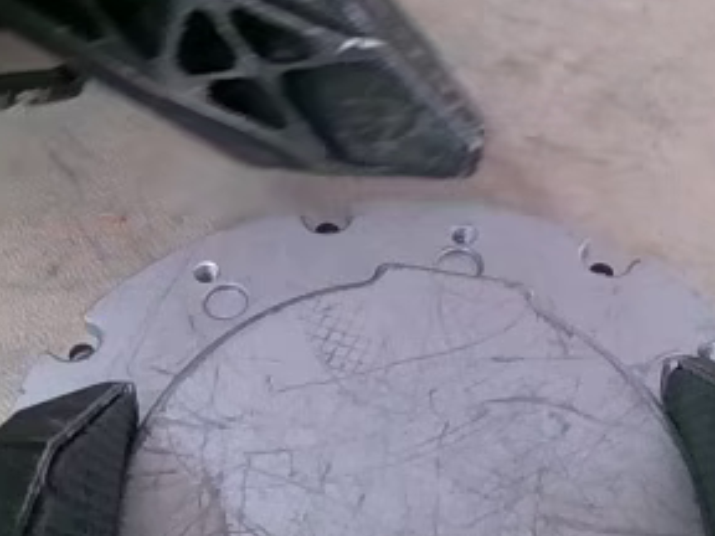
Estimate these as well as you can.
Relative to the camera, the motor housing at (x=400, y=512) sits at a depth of 4 inches.
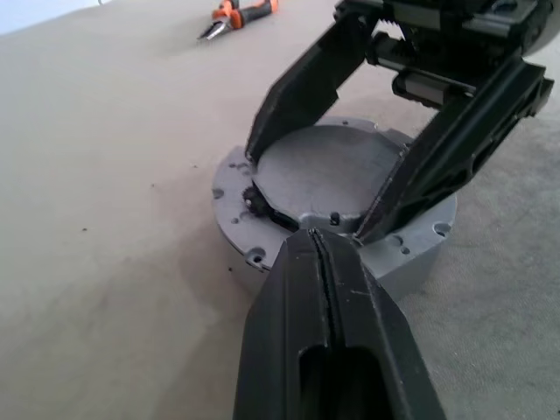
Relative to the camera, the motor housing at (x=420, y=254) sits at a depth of 4 inches.
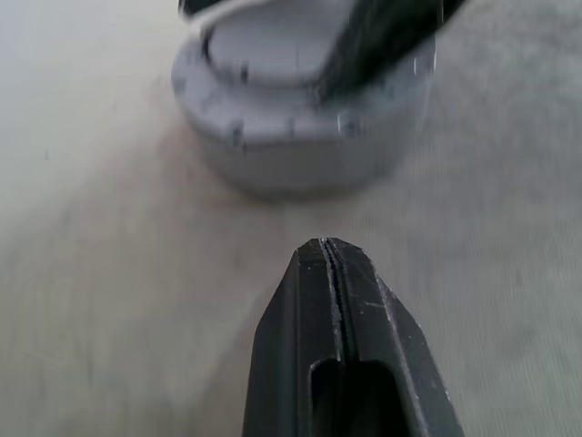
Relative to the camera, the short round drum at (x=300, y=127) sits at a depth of 4 inches.
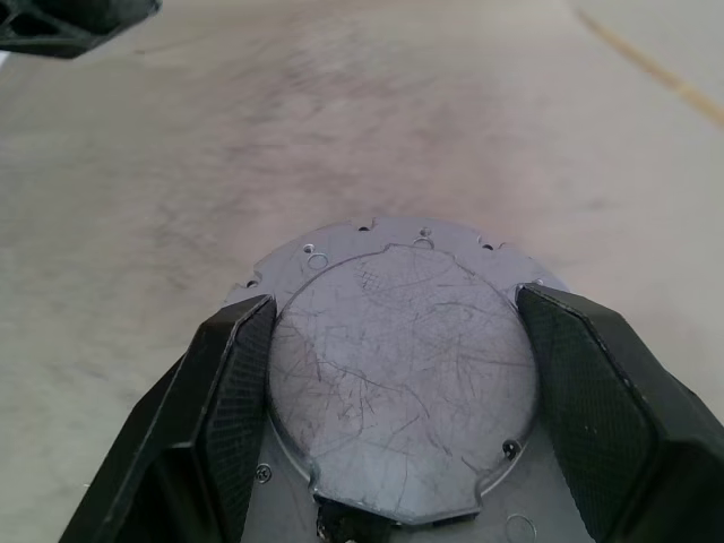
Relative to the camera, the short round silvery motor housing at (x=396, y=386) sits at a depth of 3 inches.
